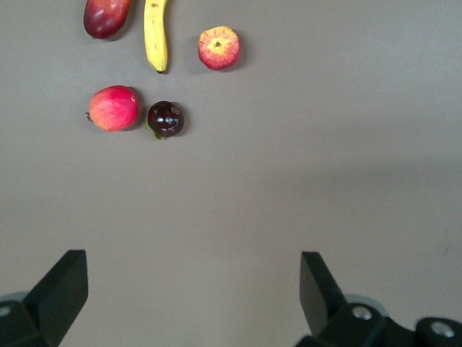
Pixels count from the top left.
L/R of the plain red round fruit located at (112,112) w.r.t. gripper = left
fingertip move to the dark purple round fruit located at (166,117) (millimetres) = left: 70, up: 50, forward: 425
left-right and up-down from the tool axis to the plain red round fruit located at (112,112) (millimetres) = left: 155, up: 58
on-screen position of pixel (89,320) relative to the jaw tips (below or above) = below
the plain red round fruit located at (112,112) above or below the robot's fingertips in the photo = above
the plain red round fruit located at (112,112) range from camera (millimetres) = 576
